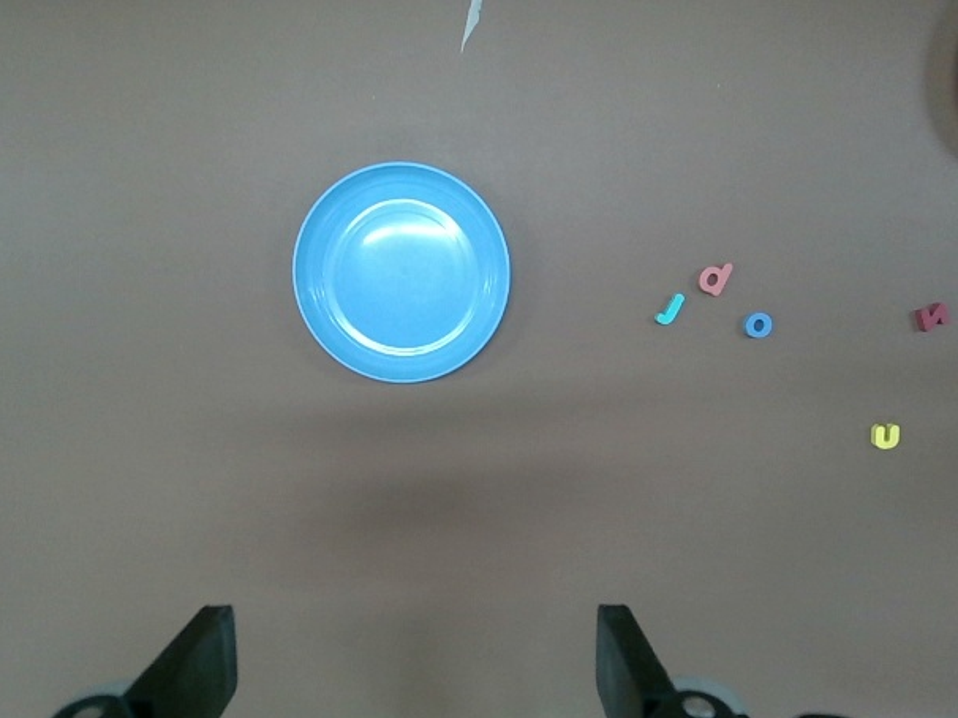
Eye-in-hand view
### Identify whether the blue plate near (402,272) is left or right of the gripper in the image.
Left.

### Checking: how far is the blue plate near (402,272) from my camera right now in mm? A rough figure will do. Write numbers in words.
Five hundred seventy-five millimetres.

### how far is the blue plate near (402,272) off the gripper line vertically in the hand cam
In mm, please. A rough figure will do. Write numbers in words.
Up by one hundred thirty-two millimetres.

